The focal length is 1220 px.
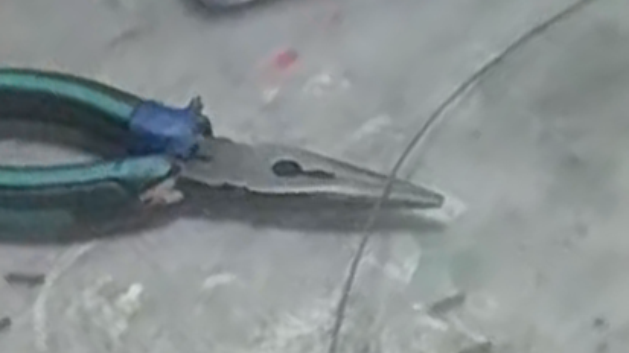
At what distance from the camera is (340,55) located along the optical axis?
40.3 cm

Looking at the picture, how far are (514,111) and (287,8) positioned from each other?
3.59 inches

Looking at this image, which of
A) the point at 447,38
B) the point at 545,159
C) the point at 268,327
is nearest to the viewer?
the point at 268,327

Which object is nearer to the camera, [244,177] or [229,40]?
[244,177]

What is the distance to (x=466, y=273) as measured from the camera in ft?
1.11

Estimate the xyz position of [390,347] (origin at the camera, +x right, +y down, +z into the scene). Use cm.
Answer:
(2.0, 4.5, 32.4)

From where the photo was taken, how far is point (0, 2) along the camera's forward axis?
0.43 meters

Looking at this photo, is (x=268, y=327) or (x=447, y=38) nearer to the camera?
(x=268, y=327)

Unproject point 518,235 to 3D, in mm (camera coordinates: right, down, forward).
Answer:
(58, 17, 351)

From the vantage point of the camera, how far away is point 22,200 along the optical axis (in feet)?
1.14

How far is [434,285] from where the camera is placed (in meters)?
0.34

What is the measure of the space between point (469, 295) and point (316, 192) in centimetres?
5.3

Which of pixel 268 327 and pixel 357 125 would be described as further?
pixel 357 125

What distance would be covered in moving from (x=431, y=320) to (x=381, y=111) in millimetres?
81

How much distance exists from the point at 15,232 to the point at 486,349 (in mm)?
135

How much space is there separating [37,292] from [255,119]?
88mm

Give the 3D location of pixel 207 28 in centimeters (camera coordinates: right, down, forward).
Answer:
(-3.7, -5.1, 41.8)

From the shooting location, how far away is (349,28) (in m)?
0.41

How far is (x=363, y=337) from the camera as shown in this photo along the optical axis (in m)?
0.33

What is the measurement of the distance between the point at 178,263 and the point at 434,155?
0.08m

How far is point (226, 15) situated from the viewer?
422 millimetres

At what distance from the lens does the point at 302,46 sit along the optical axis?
40.7 cm

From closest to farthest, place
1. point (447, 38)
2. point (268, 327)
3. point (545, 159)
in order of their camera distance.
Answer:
point (268, 327), point (545, 159), point (447, 38)
